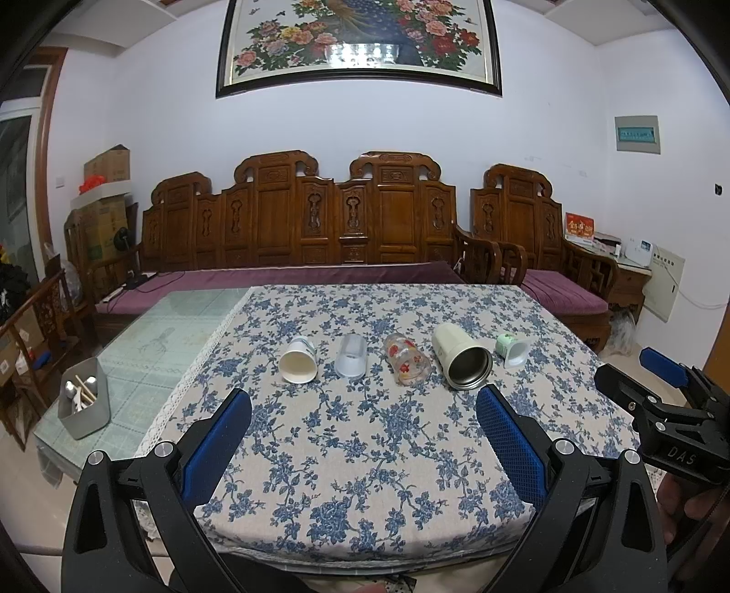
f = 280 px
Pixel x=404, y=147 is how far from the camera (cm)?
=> 142.9 cm.
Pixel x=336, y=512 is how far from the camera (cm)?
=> Roughly 27.8 cm.
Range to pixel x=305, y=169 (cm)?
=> It's 145.8 cm away.
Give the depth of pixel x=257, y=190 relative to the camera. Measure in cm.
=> Its depth is about 147.7 cm.
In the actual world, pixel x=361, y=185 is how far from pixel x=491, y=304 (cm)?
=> It's about 104.8 cm.
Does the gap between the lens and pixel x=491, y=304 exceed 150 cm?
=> no
